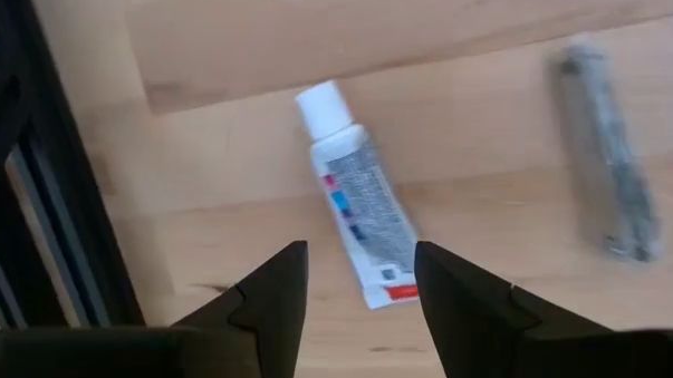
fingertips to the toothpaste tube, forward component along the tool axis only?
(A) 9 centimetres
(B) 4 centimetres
B
